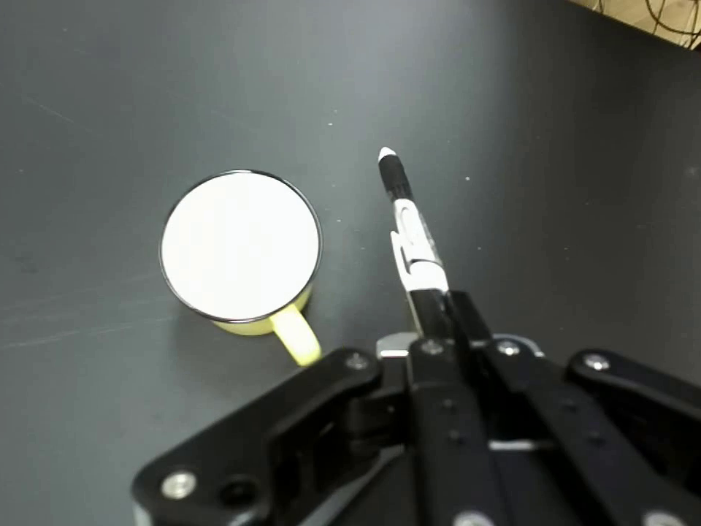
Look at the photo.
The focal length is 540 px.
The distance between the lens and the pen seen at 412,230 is 18.8 centimetres.
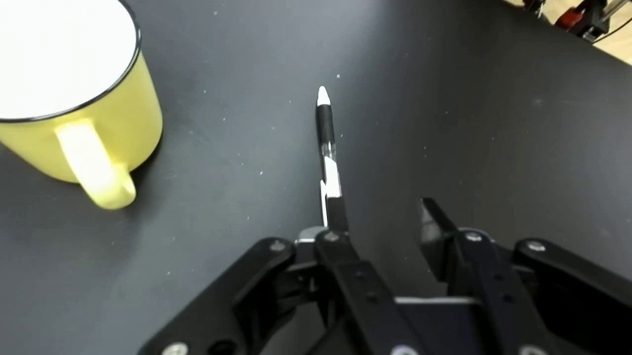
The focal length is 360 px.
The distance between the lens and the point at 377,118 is 29.7 centimetres.
